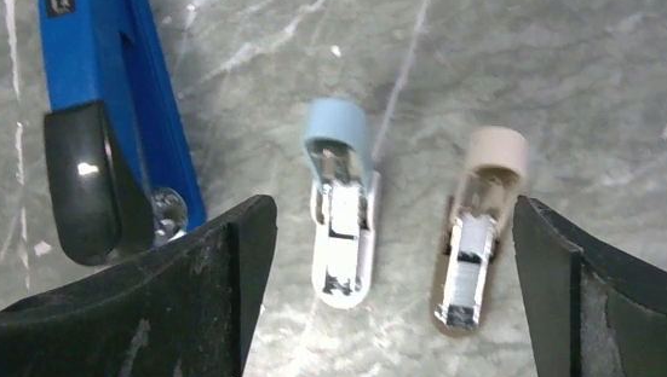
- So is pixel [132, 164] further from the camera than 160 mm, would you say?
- yep
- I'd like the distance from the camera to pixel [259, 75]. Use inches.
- 10 in
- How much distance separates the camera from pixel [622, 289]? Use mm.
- 75 mm
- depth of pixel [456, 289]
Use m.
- 0.23 m
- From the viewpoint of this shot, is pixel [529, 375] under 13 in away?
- yep
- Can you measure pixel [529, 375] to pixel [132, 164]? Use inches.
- 8 in
